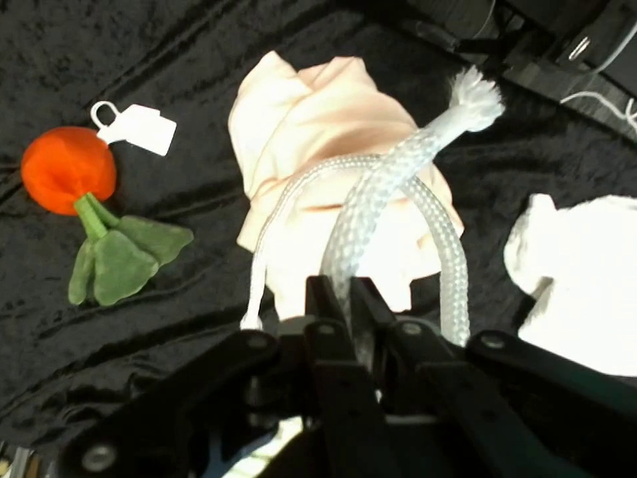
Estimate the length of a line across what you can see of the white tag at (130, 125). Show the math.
Actual size ~ 7.5 cm
Opposite edges: (92, 117), (173, 135)
Size in the image = sqrt((173 - 92)**2 + (135 - 117)**2) = 83 px
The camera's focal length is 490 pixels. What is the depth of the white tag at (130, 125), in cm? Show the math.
Depth = focal length * actual size / size in the image = 490 * 7.5 / 83 = 44.3 cm
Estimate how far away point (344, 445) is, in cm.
7.8
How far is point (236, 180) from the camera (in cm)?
47.8
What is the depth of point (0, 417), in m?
0.585
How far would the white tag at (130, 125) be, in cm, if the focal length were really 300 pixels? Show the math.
Depth = focal length * actual size / size in the image = 300 * 7.5 / 83 = 27.1 cm
